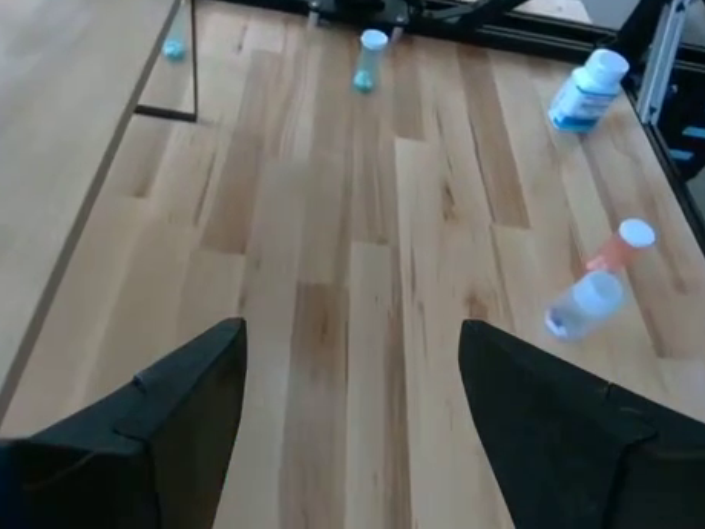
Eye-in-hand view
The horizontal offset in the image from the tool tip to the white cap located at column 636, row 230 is 26 cm right.
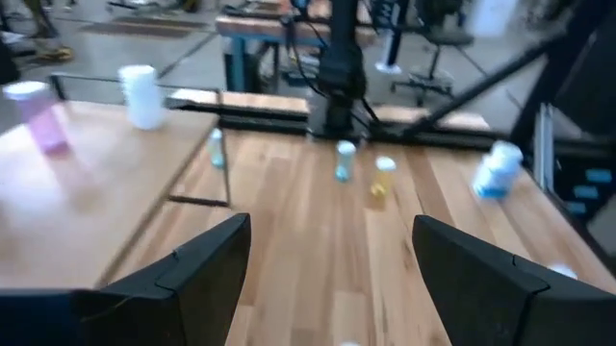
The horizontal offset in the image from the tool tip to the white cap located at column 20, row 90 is 26 cm left.
